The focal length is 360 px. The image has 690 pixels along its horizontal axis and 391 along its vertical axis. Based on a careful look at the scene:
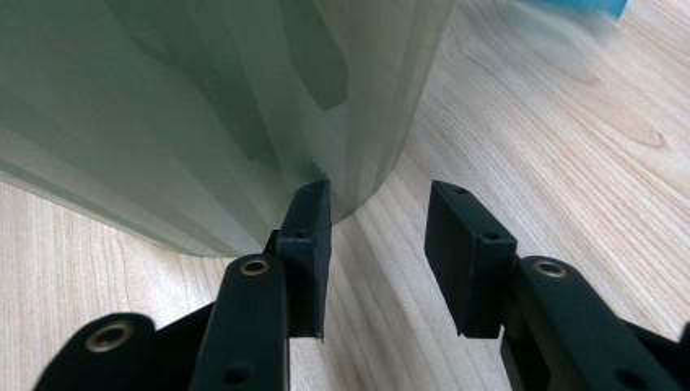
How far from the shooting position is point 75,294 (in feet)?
0.454

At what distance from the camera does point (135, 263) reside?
14.3cm

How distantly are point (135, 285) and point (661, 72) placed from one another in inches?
10.41

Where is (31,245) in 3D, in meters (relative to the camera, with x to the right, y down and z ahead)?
(-0.132, 0.021, 0.148)

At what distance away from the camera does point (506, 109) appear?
6.73 inches

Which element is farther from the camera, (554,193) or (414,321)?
(554,193)

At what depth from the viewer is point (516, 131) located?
0.165 metres

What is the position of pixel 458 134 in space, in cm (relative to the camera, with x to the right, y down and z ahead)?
(5.3, -2.8, 16.6)

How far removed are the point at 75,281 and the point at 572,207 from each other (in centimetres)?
20.5

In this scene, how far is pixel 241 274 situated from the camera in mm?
65

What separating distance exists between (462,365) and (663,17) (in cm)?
22.1

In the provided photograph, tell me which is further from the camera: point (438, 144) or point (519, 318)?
point (438, 144)

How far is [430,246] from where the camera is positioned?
0.337 ft

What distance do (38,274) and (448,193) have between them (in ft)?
0.534

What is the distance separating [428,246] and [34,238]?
16.3cm

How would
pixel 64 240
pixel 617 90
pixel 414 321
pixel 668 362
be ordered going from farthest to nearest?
pixel 617 90 → pixel 64 240 → pixel 414 321 → pixel 668 362

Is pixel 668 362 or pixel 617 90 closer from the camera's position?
pixel 668 362

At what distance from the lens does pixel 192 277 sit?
14.0cm

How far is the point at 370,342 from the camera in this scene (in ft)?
0.413

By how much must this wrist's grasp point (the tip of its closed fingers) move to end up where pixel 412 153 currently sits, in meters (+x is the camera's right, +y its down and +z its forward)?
(0.022, -0.025, 0.050)

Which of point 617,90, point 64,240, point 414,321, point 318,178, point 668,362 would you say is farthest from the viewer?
point 617,90

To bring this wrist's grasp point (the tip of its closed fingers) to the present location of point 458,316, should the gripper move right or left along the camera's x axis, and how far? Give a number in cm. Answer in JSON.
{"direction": "right", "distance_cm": 1.8}

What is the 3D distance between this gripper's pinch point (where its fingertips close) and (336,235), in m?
0.036

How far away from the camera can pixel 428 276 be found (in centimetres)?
13.6

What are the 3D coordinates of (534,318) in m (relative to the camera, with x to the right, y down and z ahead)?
(0.032, 0.021, 0.060)

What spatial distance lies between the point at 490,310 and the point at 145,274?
0.422ft

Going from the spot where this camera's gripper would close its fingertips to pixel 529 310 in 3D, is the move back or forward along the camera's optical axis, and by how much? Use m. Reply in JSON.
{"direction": "back", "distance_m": 0.050}
